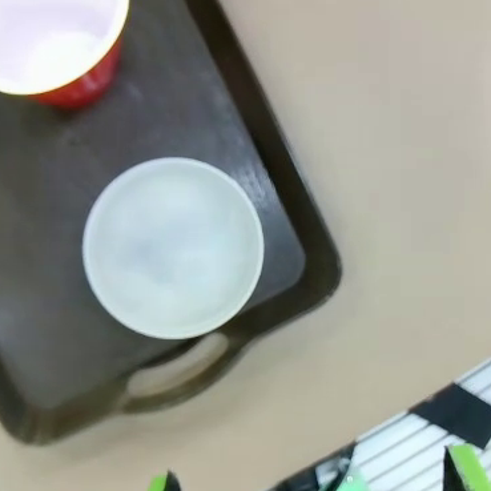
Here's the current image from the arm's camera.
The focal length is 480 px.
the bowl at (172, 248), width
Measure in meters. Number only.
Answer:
0.115
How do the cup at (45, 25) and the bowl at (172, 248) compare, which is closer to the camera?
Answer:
cup
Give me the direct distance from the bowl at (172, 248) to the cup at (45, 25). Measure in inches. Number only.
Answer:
6.5
